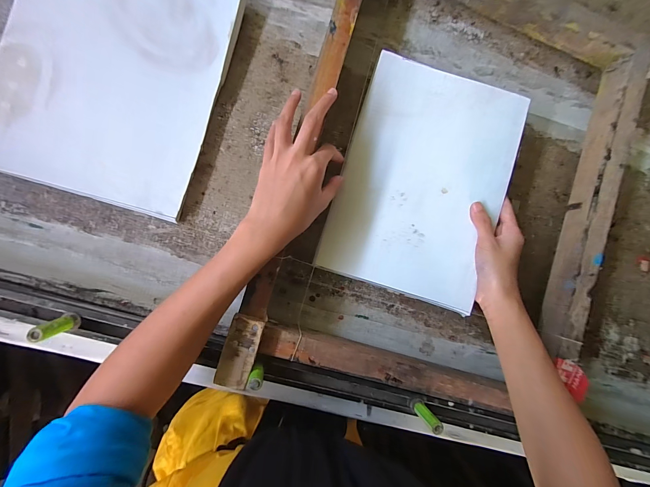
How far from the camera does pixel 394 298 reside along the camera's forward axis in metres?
0.381

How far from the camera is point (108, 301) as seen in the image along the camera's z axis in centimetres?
33.4

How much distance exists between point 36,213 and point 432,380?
1.543 ft

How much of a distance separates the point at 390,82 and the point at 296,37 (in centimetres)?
12.8

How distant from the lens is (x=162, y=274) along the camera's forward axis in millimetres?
343

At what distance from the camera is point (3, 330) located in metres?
0.316

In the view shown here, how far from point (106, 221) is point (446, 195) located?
394mm

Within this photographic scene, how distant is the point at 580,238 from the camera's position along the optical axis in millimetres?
374

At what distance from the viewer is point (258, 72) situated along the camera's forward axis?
1.185 feet

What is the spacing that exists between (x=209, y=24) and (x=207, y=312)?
1.033 feet

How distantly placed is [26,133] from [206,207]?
0.190 metres

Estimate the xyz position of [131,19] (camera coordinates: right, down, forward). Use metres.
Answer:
(-0.212, -0.246, 0.329)

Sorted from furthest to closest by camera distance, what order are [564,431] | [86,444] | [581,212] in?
[581,212], [564,431], [86,444]

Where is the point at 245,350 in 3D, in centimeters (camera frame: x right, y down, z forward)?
(-7.8, 10.4, 29.3)

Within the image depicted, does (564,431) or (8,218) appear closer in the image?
(564,431)

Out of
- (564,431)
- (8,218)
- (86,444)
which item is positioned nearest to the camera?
(86,444)

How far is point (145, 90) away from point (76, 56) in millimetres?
74

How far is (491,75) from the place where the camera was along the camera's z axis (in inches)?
16.01

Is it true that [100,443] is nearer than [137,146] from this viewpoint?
Yes

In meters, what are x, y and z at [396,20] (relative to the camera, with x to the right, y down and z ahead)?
(0.092, -0.286, 0.385)

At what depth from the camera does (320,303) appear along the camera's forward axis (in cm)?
36.9

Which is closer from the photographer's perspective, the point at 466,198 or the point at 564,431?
the point at 564,431

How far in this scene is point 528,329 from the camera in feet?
1.025
